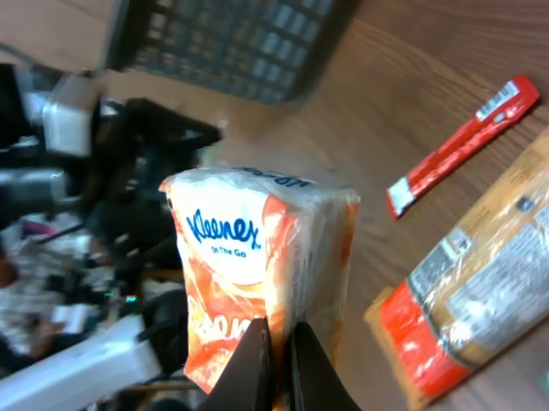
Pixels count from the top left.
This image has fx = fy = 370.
### how much do we translate the arm in the plane normal to the approach direction to target the pack at column 255, row 263
That's 0.7 centimetres to the left and 1.9 centimetres up.

### Tell me the distance from the viewpoint to the pack at column 255, row 263.
Its depth is about 9.2 centimetres.

